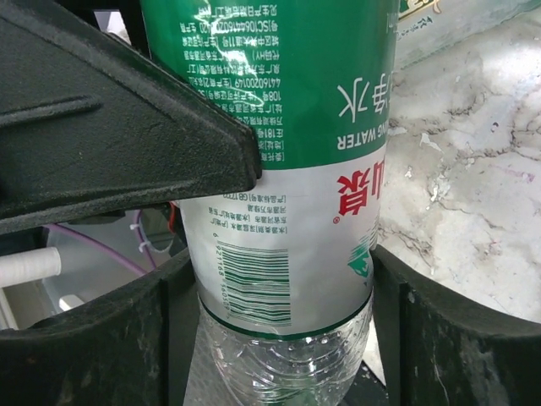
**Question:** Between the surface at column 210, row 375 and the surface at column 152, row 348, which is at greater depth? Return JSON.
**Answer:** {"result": "surface at column 210, row 375"}

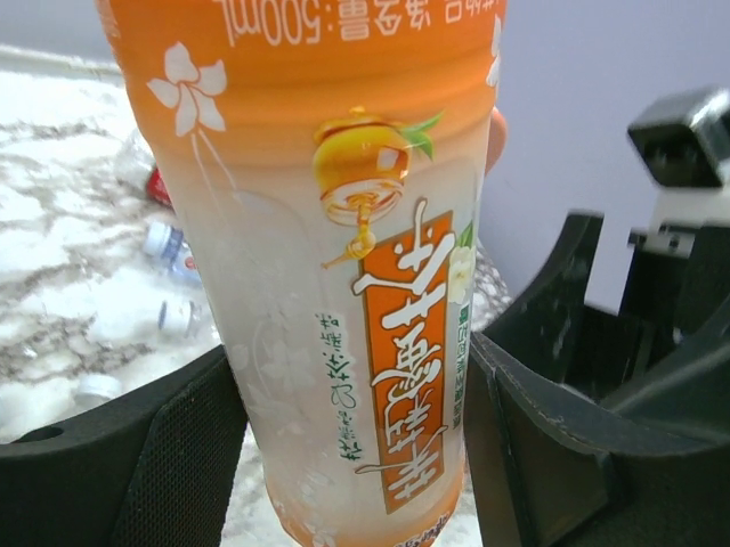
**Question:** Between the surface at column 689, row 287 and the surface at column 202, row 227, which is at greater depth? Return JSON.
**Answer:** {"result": "surface at column 689, row 287"}

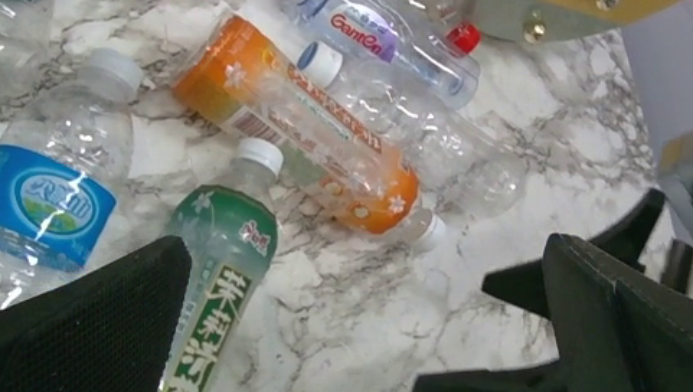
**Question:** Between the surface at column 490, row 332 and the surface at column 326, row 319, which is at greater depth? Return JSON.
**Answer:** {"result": "surface at column 490, row 332"}

